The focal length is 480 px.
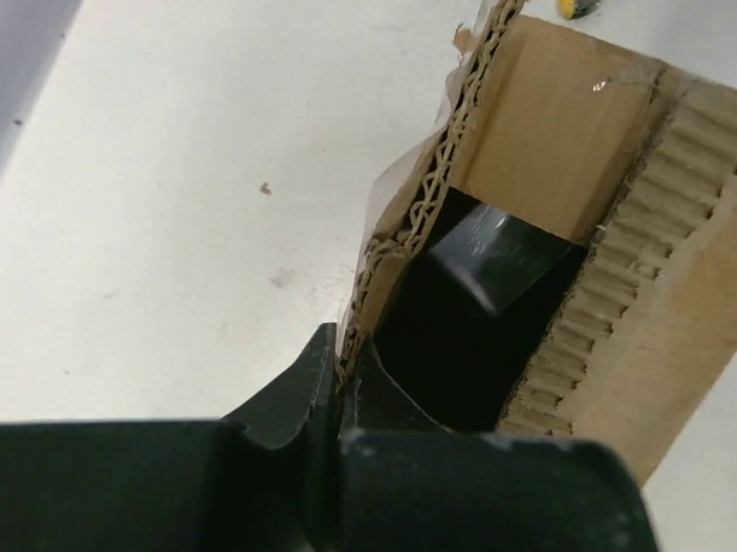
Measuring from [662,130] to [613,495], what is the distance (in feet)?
0.402

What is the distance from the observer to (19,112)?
0.397m

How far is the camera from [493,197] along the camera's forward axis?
0.455 feet

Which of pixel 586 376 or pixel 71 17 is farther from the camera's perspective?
pixel 71 17

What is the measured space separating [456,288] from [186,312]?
0.937 ft

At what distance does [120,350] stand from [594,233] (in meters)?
0.374

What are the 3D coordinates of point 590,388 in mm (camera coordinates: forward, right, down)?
(143, 67, 34)

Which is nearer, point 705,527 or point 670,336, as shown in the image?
point 670,336

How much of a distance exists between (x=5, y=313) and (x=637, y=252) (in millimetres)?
463

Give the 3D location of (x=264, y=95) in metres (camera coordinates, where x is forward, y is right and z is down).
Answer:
(0.383, -0.084, -0.145)

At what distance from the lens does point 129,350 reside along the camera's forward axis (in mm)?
384

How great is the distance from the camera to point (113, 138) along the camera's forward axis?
0.390 metres

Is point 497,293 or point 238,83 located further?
point 238,83

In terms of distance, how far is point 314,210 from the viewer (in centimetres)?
37.8

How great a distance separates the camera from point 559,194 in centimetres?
13.5

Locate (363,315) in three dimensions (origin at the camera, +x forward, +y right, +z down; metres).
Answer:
(0.111, -0.001, 0.009)

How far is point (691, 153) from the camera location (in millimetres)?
123

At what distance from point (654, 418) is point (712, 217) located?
63 millimetres

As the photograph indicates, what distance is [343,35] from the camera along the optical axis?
1.247 feet

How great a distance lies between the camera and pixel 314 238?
37.7cm

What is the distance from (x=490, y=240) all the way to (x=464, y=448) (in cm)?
12.9

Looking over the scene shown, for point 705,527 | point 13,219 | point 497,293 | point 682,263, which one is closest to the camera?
point 682,263

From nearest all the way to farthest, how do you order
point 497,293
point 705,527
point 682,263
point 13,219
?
point 682,263
point 497,293
point 705,527
point 13,219
